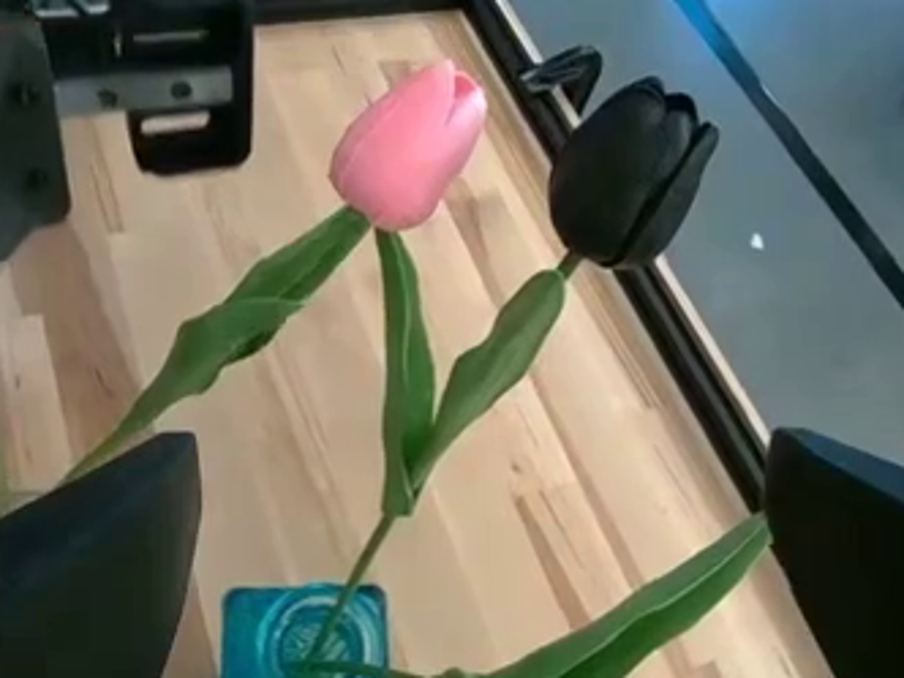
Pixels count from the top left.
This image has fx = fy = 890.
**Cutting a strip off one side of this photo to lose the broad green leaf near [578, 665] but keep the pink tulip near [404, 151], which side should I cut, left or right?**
Right

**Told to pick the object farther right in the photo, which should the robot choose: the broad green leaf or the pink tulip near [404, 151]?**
The broad green leaf

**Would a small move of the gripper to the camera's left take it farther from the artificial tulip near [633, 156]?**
Yes

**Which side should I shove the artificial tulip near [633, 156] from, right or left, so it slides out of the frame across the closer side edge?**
Left

